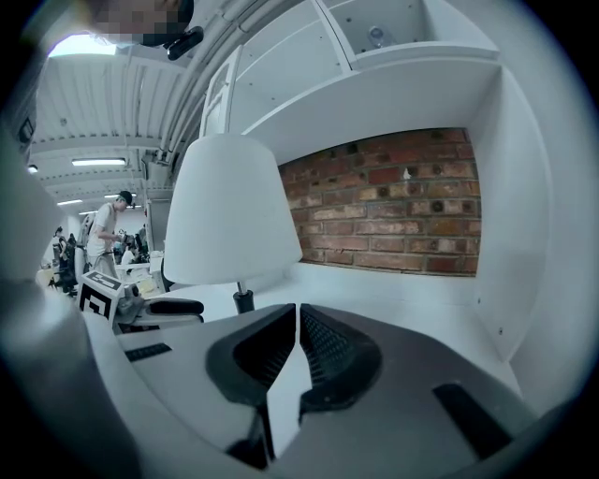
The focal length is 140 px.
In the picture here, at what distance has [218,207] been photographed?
13.1cm

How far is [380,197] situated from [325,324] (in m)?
0.469

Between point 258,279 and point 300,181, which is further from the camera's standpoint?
point 300,181

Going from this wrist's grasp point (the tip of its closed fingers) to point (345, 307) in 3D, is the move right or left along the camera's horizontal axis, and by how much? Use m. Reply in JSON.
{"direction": "right", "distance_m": 0.136}

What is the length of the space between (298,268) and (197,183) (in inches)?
19.18

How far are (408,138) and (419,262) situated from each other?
403 mm

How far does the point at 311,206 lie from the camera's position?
58.4 cm

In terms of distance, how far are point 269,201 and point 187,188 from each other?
9.6 centimetres

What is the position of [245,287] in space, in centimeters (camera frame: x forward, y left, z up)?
(22.7, 9.5, -8.8)

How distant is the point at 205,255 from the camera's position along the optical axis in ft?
0.403

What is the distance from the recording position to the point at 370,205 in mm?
450

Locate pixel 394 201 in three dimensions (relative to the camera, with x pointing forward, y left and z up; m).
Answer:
(0.402, -0.302, 0.114)

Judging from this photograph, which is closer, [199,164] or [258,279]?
[199,164]

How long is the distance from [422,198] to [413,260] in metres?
0.199

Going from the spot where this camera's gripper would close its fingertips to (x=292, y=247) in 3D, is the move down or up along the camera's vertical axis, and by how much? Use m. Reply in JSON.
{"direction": "up", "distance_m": 0.039}

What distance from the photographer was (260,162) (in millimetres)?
165

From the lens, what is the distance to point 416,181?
0.353m

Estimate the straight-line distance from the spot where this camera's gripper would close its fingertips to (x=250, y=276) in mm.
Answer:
53

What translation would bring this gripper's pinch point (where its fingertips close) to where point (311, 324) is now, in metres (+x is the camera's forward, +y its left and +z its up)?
(-0.019, -0.014, -0.006)

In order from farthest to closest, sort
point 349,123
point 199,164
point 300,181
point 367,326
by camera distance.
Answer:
point 300,181 > point 349,123 > point 199,164 > point 367,326

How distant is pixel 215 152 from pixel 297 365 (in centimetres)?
34.6

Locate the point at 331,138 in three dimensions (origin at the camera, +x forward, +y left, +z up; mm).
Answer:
(383, -96, 305)

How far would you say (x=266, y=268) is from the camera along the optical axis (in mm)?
144

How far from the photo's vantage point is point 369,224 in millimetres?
461

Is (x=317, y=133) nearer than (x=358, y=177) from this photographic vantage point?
Yes

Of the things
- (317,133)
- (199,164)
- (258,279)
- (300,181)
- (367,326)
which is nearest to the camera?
(367,326)

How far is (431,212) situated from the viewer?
1.111 ft
